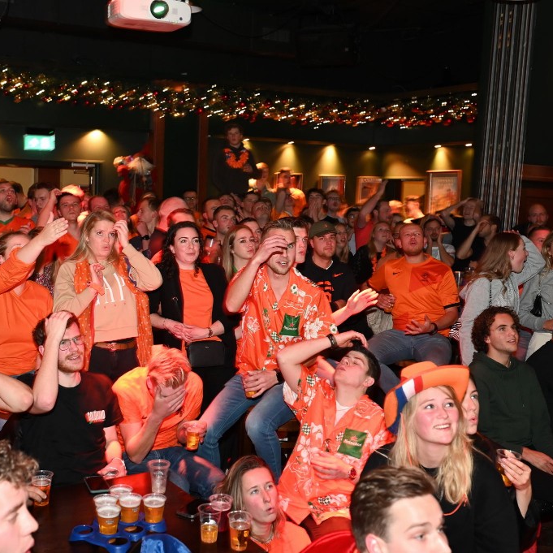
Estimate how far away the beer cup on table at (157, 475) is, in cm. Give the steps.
Opposite edges: (159, 459), (154, 493)
Actual span ≈ 13.6 cm
Apparent span = √((159 − 154)² + (493 − 459)²) = 34 px
Focal length ≈ 760 px
Distance = focal length × actual span / apparent span = 760 × 13.6 / 34 = 304.0 cm
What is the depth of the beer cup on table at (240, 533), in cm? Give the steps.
Opposite edges: (238, 510), (241, 551)
Actual span ≈ 14.4 cm
Apparent span = √((241 − 238)² + (551 − 510)²) = 41 px
Distance = focal length × actual span / apparent span = 760 × 14.4 / 41 = 266.9 cm
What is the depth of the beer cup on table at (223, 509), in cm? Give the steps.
Opposite edges: (214, 493), (226, 530)
Actual span ≈ 14.2 cm
Apparent span = √((226 − 214)² + (530 − 493)²) = 39 px
Distance = focal length × actual span / apparent span = 760 × 14.2 / 39 = 276.7 cm
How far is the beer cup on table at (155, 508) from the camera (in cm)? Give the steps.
Opposite edges: (154, 493), (154, 523)
Actual span ≈ 10.9 cm
Apparent span = 523 − 493 = 30 px
Distance = focal length × actual span / apparent span = 760 × 10.9 / 30 = 276.1 cm
